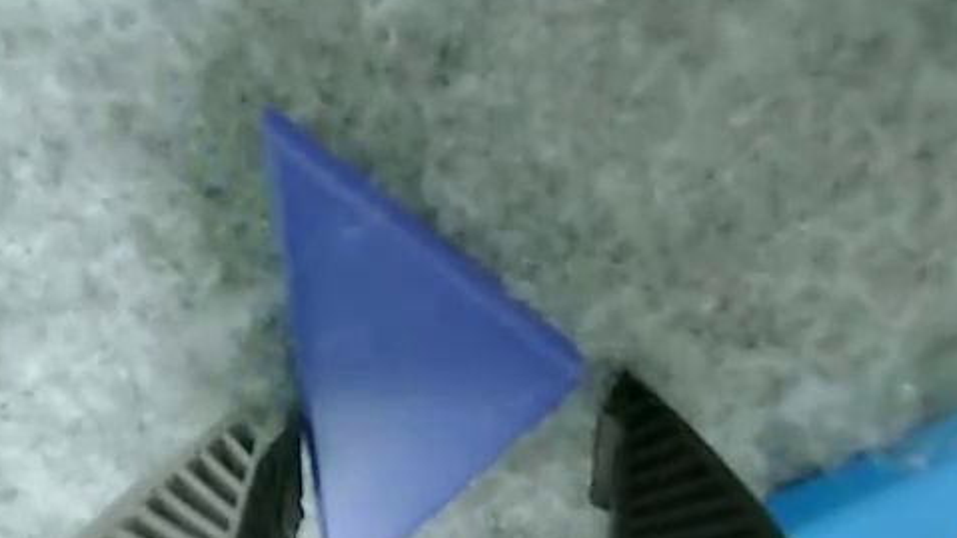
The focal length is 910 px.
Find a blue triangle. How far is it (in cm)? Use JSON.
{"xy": [426, 369], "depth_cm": 10.7}
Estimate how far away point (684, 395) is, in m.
0.117
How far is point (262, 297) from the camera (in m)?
0.109
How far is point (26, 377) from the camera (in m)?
0.112
